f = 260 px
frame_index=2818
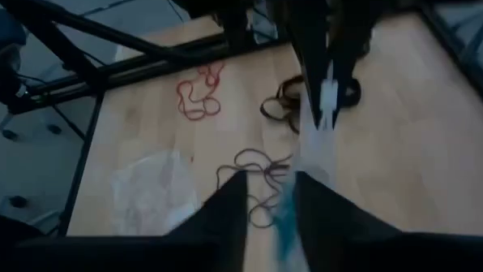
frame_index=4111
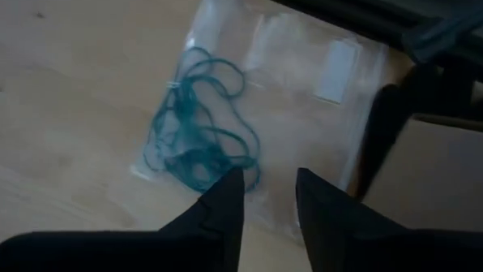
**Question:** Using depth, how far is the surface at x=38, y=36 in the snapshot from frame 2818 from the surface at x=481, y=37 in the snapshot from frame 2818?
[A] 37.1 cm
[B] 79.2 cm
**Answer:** B

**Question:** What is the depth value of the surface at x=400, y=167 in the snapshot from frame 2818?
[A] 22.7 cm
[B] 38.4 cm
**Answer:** B

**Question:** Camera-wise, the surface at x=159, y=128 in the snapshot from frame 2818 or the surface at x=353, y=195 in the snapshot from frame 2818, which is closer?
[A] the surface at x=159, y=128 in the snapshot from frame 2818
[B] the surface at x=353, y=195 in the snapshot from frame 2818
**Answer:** B

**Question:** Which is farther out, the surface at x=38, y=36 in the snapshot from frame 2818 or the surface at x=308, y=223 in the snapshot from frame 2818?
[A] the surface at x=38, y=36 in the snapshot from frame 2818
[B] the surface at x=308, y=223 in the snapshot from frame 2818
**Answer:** A

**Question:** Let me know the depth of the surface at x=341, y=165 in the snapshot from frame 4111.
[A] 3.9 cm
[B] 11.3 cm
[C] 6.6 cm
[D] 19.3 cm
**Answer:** D

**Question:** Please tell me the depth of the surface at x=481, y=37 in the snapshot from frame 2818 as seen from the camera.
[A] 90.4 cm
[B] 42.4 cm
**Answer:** B

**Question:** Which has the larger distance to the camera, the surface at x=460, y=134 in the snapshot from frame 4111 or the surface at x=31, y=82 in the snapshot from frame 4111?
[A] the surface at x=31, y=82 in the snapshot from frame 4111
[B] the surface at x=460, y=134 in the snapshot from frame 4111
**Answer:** A

